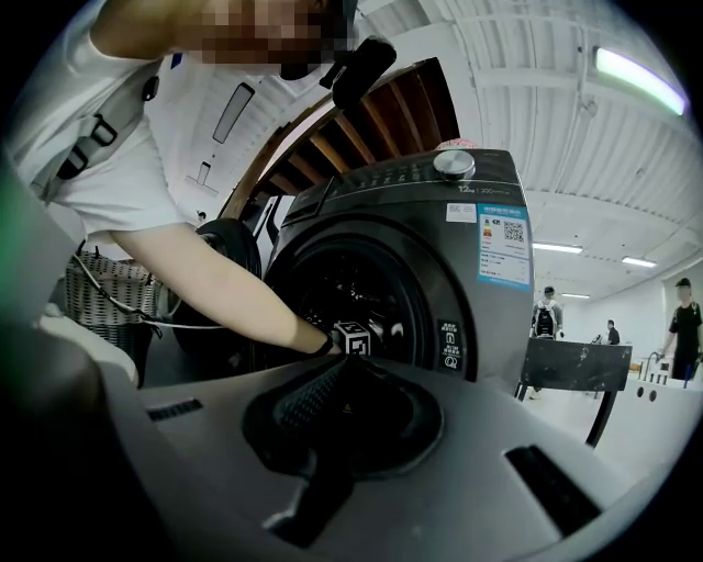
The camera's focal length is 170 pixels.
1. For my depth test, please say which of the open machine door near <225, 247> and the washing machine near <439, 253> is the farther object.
open machine door
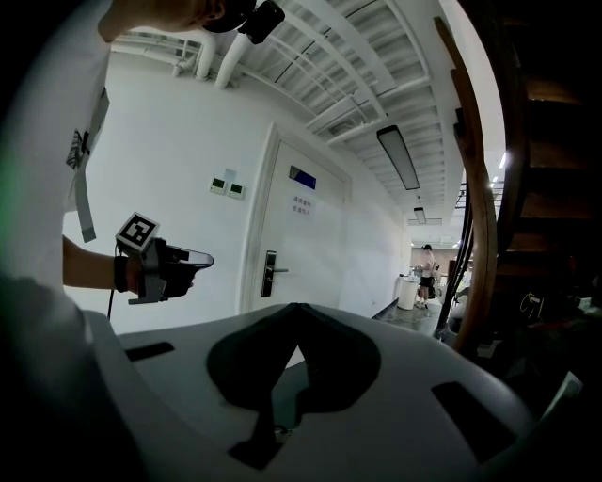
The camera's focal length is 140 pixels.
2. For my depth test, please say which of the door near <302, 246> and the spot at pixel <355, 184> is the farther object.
spot at pixel <355, 184>
